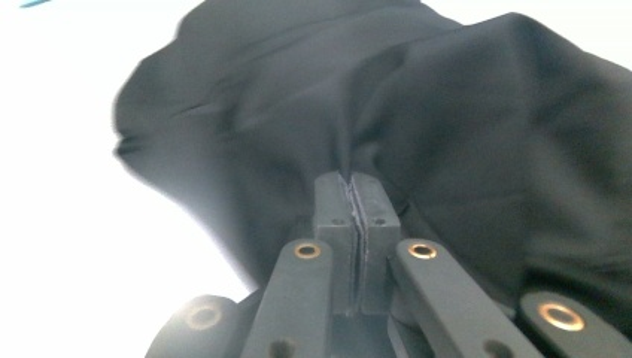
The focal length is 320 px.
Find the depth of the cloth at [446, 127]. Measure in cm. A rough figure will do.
I'd estimate 13 centimeters.
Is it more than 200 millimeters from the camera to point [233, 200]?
no
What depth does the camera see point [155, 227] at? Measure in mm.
Roughly 141 millimeters from the viewpoint.
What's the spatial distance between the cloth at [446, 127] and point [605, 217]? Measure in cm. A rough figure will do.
That's roughly 7 centimeters.
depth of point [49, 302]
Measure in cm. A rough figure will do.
Close to 13 centimeters.
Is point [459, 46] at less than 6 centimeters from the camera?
no
